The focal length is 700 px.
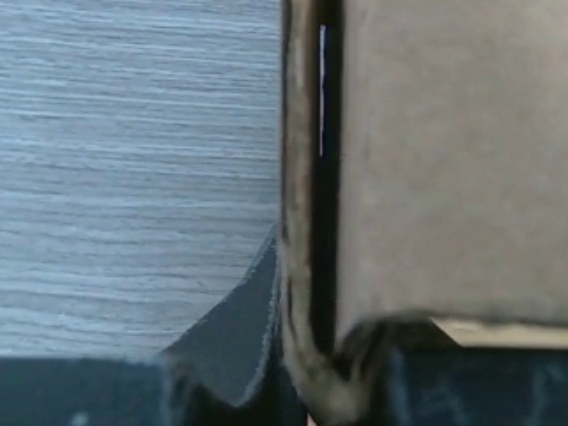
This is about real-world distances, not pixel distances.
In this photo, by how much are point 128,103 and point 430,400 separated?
21.6 centimetres

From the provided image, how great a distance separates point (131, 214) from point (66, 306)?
3.4 centimetres

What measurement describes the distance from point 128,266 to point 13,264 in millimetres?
36

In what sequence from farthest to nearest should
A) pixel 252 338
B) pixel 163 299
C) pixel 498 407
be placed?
1. pixel 163 299
2. pixel 252 338
3. pixel 498 407

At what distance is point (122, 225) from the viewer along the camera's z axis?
0.744ft

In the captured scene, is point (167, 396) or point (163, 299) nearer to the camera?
point (167, 396)

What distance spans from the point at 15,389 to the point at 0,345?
0.200 m

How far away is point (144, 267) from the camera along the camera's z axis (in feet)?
0.732

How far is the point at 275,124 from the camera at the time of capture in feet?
0.769

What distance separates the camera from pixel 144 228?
0.743ft

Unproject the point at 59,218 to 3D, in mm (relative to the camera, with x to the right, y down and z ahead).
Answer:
(-71, 1, 228)

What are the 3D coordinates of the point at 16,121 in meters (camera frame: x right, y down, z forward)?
(-0.089, -0.031, 0.237)

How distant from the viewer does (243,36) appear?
9.56 inches

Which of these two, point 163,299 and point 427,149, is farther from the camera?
point 163,299

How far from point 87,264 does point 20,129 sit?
5.2cm

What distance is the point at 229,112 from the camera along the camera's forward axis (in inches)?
9.28

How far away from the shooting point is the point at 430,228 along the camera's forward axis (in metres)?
0.041

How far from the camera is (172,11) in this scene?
0.246 meters

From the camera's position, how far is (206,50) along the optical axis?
24.2cm

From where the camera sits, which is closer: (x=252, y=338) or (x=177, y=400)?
(x=177, y=400)

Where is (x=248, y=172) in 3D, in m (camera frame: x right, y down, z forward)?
(-0.011, -0.014, 0.230)

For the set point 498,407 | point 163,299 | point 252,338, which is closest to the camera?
point 498,407

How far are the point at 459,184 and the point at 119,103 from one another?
0.210 meters
